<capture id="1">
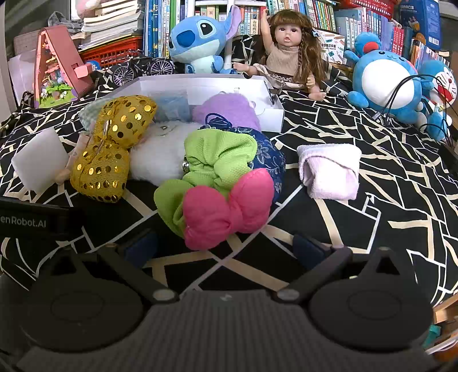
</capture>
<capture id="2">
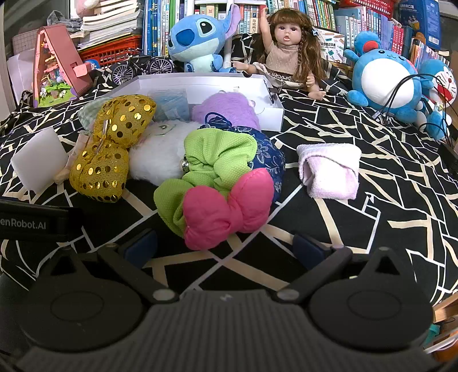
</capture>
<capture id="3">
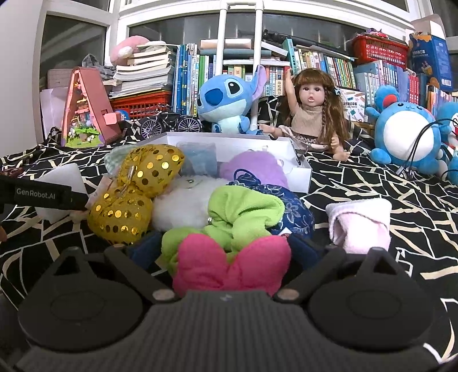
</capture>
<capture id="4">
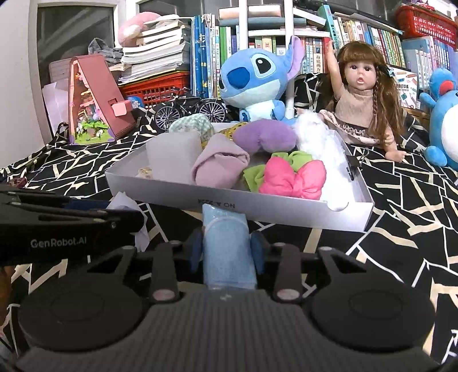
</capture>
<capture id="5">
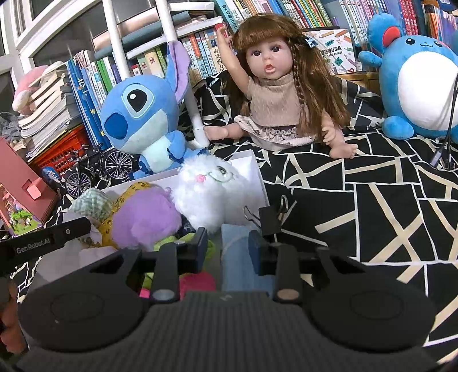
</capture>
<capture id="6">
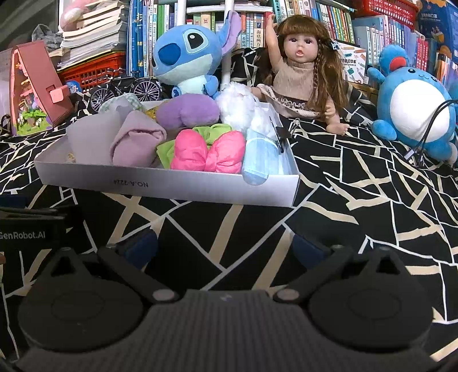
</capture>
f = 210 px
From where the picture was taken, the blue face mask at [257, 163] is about 7.6 inches away.
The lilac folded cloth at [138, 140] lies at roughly 7.6 inches from the camera.
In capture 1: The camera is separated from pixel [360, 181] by 8.5 inches.
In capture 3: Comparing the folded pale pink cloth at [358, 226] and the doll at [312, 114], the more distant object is the doll.
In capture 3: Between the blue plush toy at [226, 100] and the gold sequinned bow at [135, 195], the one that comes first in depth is the gold sequinned bow.
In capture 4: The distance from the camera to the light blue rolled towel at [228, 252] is 5.1 inches.
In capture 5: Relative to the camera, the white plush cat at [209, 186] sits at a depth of 7.5 inches.
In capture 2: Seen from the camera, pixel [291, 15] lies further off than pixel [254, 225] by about 8.9 inches.
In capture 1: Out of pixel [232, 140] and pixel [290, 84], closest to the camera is pixel [232, 140].
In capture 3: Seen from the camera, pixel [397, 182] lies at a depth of 13.0 inches.
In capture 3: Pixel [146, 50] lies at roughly 22.9 inches from the camera.
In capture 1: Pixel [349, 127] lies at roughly 13.2 inches from the camera.
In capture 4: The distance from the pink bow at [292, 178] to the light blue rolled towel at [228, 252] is 3.6 inches.
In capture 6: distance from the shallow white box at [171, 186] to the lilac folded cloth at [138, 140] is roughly 2.3 inches
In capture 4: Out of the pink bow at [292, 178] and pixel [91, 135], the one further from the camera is pixel [91, 135].
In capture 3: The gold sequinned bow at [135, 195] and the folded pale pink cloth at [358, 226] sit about 7.6 inches from each other.
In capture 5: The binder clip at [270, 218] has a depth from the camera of 6.9 inches.
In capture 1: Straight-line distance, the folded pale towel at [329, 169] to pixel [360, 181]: 3.0 inches.
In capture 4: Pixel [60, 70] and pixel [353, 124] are 33.4 inches apart.
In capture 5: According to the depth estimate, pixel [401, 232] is 5.9 inches from the camera.
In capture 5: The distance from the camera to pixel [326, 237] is 7.1 inches.
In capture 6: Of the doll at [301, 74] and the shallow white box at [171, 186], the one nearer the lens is the shallow white box.
